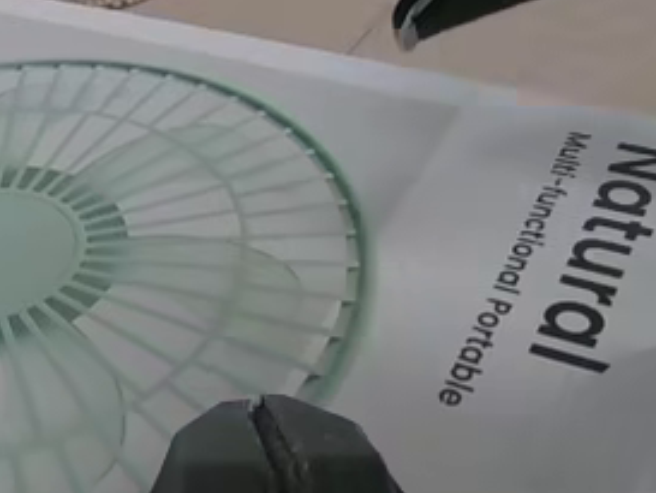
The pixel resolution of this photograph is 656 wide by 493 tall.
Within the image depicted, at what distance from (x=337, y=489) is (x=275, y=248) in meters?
0.063

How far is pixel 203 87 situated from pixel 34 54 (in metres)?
0.035

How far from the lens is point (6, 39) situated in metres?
0.180

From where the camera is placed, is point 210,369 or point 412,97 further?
point 412,97

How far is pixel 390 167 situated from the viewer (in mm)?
152

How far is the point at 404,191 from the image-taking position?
14.7cm

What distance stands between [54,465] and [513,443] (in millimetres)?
54

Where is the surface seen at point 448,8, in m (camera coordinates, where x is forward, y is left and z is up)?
(0.135, -0.015, 0.031)

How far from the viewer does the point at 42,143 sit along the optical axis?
15.6 cm

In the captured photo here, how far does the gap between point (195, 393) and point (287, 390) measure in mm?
11

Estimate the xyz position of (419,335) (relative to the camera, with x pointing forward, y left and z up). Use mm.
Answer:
(125, -12, -12)

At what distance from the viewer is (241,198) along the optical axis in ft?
0.477

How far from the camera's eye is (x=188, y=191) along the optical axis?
0.482ft

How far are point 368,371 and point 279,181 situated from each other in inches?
1.58

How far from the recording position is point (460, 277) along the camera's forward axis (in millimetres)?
133

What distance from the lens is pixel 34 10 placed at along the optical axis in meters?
0.190

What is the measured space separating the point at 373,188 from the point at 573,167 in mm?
31

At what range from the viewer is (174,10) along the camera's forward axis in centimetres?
38.9

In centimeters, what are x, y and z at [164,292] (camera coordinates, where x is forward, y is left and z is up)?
(13.0, 2.3, -0.6)
